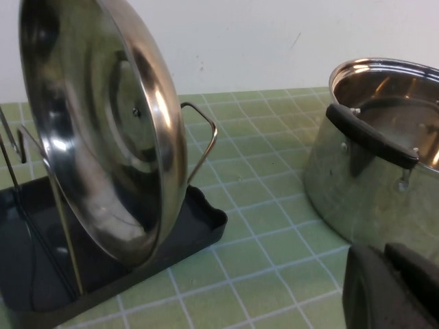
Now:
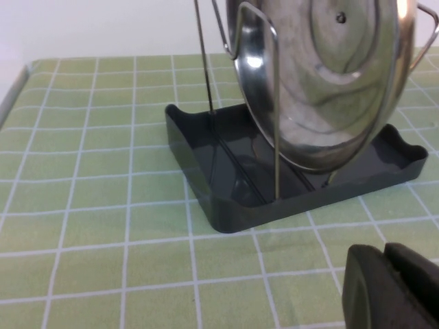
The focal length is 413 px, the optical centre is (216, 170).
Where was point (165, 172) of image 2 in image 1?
out of view
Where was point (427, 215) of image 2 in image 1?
[226, 279]
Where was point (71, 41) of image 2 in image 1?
out of view
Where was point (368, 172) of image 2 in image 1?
[178, 238]
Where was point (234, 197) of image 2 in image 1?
[42, 289]
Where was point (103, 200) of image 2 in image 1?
out of view
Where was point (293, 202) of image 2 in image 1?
[101, 292]
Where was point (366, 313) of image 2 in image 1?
on the gripper
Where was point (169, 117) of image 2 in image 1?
out of view
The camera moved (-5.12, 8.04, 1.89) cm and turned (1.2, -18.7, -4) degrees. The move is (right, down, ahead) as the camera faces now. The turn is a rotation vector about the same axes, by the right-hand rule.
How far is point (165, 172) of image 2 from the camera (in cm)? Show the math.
Same point in image 1: out of view, so can't triangulate
Depth ~ 39.7 cm
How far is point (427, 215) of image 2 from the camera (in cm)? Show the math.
Same point in image 1: (226, 279)
Lens distortion: small
Without the rotation = (226, 279) rotated by (-1.2, 18.7, 4) degrees = (359, 301)
Disparity in y = 301 - 215 = 86 px
Pixels from centre = 301 - 170 = 131 px
Depth = (focal length * move down - pixels from centre * move ahead) / disparity = (413 * 8.04 - 131 * 1.89) / 86 = (3320.52 - 247.59) / 86 = 3072.93 / 86 = 35.7 cm
